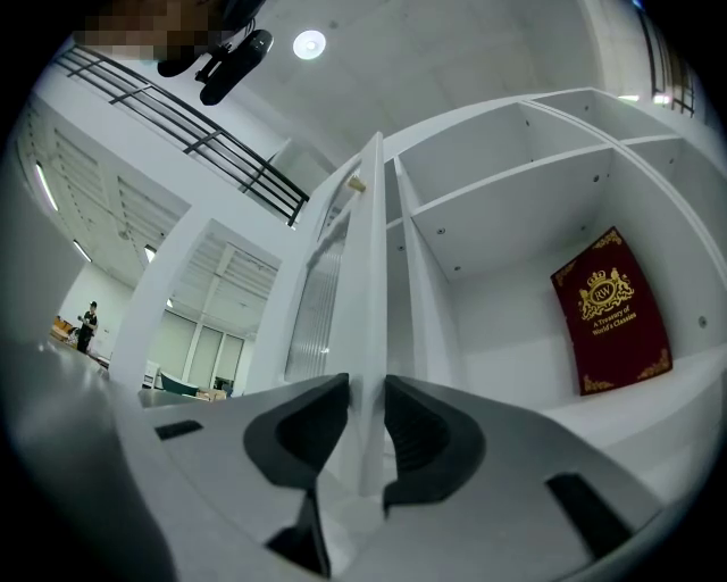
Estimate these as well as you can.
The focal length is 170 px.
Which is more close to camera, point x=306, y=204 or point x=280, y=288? Point x=280, y=288.
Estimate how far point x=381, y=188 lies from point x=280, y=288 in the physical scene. 1.33 meters.
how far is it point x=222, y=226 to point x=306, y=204 1.41 meters.
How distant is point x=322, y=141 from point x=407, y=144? 3.06 meters.
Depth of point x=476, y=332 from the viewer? 0.34 meters.
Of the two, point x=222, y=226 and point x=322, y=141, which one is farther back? Point x=322, y=141.
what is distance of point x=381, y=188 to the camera 0.21 meters.
